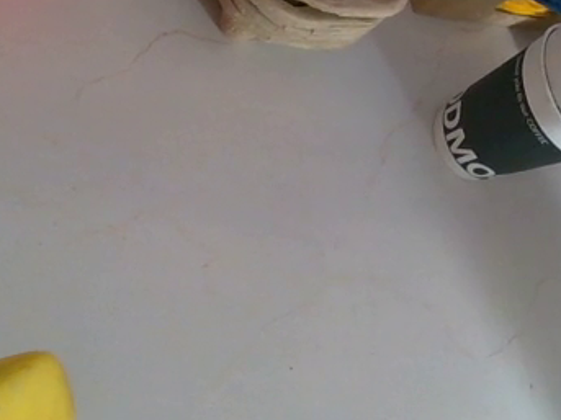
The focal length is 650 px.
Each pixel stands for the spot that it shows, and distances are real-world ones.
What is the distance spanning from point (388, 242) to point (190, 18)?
0.180 metres

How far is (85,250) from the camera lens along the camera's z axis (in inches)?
12.26

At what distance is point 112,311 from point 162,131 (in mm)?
93

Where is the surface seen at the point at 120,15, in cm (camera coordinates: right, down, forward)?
(-8.4, -10.3, 34.7)

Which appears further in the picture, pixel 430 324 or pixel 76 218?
pixel 430 324

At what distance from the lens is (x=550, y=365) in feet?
1.493

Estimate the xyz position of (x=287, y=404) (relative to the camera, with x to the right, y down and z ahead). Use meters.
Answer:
(0.005, 0.099, 0.344)

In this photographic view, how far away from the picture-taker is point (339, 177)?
1.301 feet

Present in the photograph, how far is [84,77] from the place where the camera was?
32.9cm

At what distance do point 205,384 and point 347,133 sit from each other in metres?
0.174

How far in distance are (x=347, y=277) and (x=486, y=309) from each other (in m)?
0.118

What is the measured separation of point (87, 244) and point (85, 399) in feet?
0.220

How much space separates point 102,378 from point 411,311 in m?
0.186

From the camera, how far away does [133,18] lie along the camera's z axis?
0.350 m

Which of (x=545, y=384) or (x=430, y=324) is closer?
(x=430, y=324)

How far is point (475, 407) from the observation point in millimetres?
409

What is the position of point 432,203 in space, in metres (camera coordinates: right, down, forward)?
(0.104, -0.004, 0.432)

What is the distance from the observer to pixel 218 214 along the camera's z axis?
13.75 inches

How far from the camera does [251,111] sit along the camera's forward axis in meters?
0.375

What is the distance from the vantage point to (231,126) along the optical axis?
36.6 centimetres

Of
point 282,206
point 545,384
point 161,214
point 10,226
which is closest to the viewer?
point 10,226

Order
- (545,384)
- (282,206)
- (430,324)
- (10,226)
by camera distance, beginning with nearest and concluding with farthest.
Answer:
(10,226), (282,206), (430,324), (545,384)

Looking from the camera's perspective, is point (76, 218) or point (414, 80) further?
point (414, 80)
